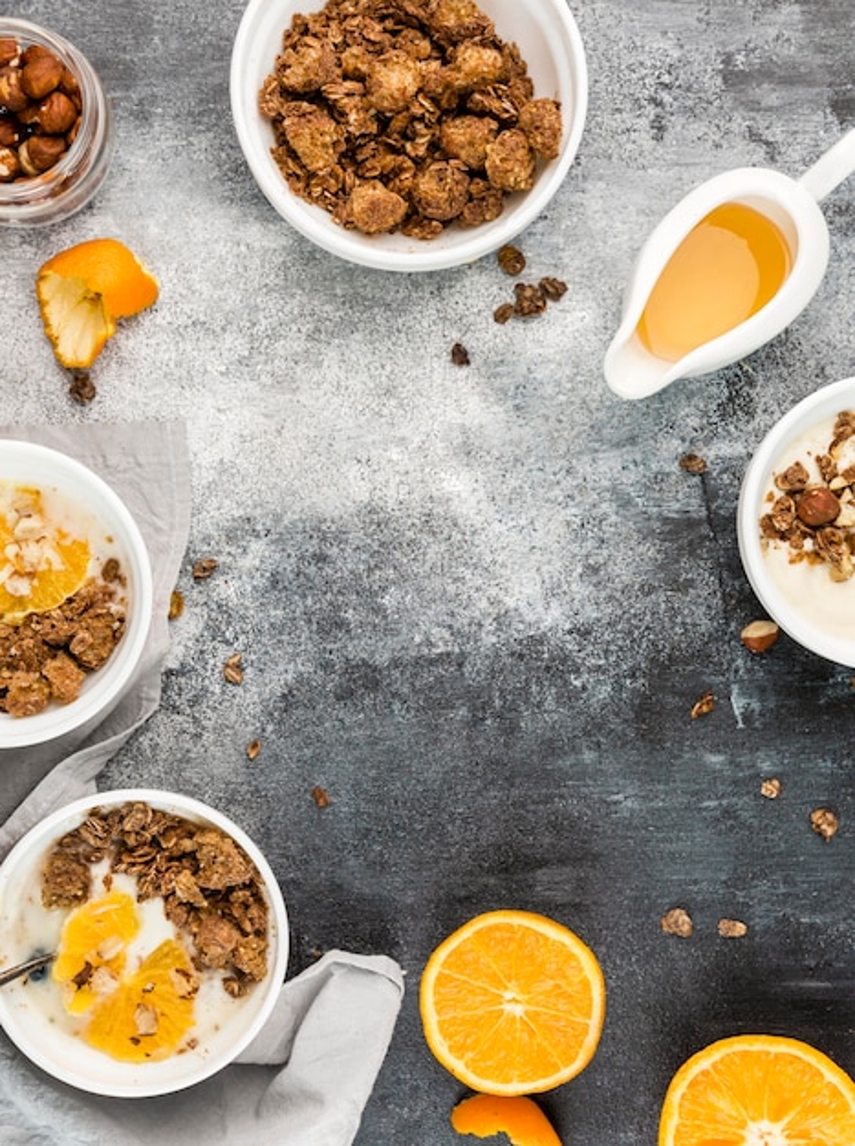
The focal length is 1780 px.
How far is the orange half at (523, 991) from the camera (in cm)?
73.3
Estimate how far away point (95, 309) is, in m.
0.752
